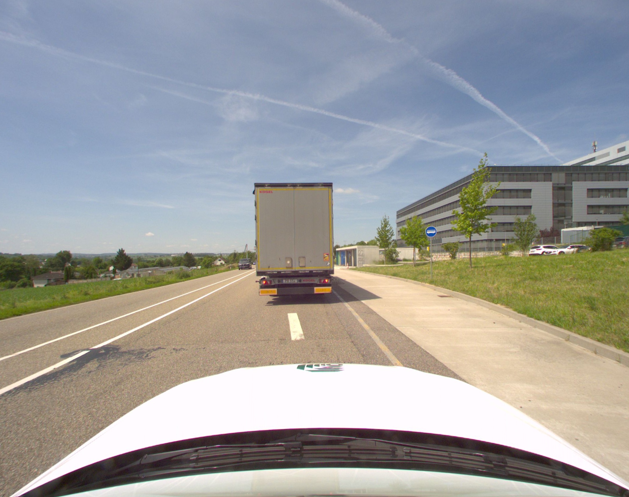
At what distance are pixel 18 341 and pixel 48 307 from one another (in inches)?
239

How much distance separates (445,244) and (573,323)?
32.5 meters

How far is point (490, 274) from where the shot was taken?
13.0m

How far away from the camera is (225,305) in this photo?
9.22m

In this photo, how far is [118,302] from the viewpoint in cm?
1156

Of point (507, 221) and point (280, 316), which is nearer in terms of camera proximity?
point (280, 316)

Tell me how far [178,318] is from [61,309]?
648 centimetres

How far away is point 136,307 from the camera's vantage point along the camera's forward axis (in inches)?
388

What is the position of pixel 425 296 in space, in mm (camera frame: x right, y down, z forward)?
(4305, 1831, 10863)

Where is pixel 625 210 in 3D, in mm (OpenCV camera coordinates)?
(61371, -7270, 55451)

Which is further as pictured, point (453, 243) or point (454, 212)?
point (453, 243)

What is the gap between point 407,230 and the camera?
2567 centimetres

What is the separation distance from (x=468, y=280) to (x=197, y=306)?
1100 cm

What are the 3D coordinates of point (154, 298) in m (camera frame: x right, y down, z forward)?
(-7.06, 2.17, 12.43)

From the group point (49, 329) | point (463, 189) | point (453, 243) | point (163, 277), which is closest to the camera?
point (49, 329)

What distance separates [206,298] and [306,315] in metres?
5.71

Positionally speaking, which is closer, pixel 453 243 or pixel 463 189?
pixel 463 189

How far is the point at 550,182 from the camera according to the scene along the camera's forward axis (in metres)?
71.8

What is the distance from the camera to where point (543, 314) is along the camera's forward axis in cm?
602

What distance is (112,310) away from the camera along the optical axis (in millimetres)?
9406

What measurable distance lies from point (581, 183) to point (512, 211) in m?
19.6

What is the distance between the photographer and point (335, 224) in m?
9.37

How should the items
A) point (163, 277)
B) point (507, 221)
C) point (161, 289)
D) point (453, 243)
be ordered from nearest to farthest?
point (161, 289)
point (163, 277)
point (453, 243)
point (507, 221)
